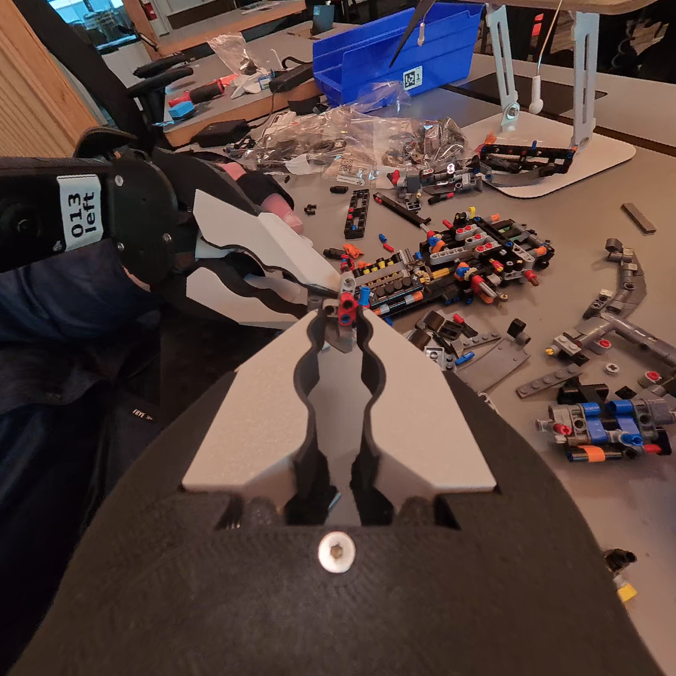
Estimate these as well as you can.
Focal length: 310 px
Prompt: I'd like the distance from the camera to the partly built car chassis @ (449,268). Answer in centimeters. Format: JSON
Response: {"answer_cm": 29.5}

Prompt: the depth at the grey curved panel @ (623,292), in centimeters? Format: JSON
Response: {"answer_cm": 24.4}

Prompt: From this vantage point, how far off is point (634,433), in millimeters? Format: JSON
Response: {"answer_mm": 170}

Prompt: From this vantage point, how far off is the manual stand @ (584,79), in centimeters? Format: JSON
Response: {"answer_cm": 31.3}

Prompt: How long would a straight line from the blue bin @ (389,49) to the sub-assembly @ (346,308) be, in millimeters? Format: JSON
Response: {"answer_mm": 659}

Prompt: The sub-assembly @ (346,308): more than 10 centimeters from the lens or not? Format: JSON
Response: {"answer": true}

